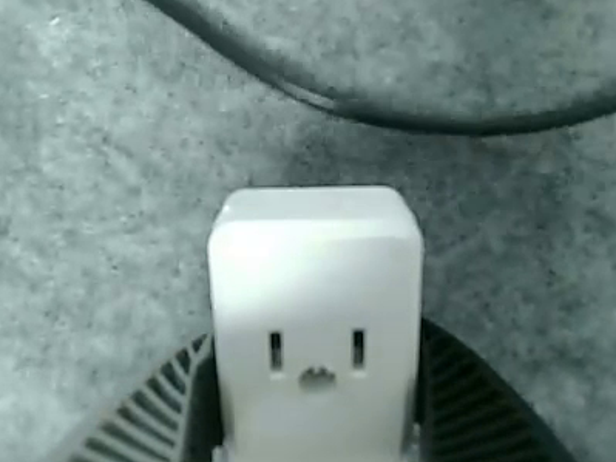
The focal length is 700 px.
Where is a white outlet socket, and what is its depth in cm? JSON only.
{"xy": [315, 274], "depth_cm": 10.3}
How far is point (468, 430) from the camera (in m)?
0.096
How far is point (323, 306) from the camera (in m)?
0.104
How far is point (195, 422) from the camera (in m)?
0.099
